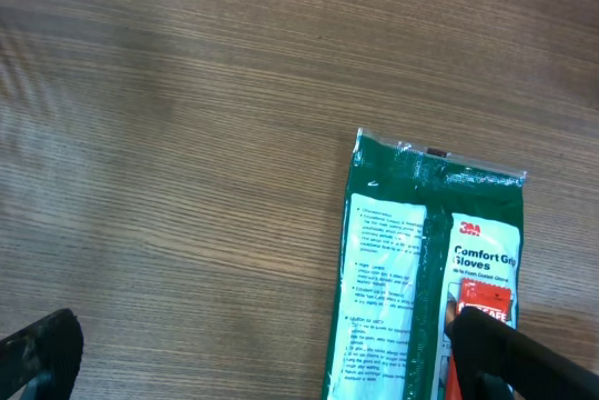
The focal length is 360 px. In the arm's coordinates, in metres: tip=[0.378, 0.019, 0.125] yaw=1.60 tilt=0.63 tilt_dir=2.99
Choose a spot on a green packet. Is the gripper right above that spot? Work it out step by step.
Green packet: at (432, 222)
Where the gripper would land: (240, 289)
Error right in the image: about 0.126 m
Error up in the image: about 0.043 m
Image right, in the arm's axes = (cos(yaw), sin(yaw)) = (cos(1.60), sin(1.60)) = (-0.029, 1.000)
Image up, in the arm's axes = (-sin(yaw), cos(yaw)) = (-1.000, -0.029)
Move = error right * image right + error up * image up = 0.126 * (-0.029, 1.000) + 0.043 * (-1.000, -0.029) = (-0.047, 0.125) m
Goal = tip + move = (0.378, 0.019) + (-0.047, 0.125) = (0.331, 0.144) m
Length of the move = sqrt((-0.047)^2 + 0.125^2) = 0.134 m
Lined up (within 0.02 m)? 0.134 >= 0.02, so no
